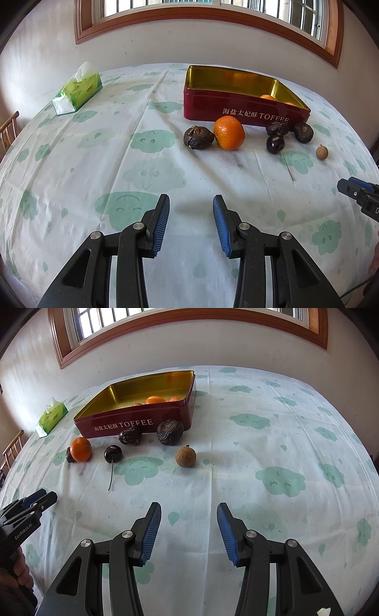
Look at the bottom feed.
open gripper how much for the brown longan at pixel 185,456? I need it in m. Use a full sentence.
The brown longan at pixel 185,456 is approximately 0.024 meters in width.

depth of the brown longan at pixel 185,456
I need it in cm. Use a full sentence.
The brown longan at pixel 185,456 lies at roughly 16.1 centimeters from the camera.

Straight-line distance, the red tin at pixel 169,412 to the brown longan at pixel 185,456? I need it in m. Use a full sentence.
The 3D distance between the red tin at pixel 169,412 and the brown longan at pixel 185,456 comes to 0.078 meters.

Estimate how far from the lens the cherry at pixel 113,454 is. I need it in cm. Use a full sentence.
The z-distance from the camera to the cherry at pixel 113,454 is 18.2 centimeters.

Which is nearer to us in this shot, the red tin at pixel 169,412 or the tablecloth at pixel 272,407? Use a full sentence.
Comparing the red tin at pixel 169,412 with the tablecloth at pixel 272,407, the nearer to the camera is the red tin.

